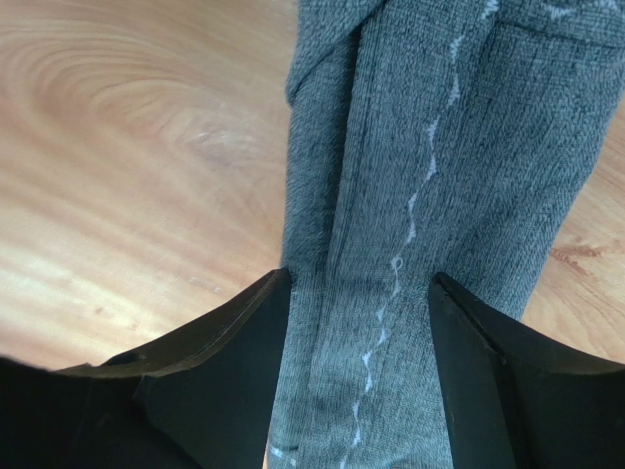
**Please report the distance between the fingertips and the folded napkin at (456, 147).**
57 mm

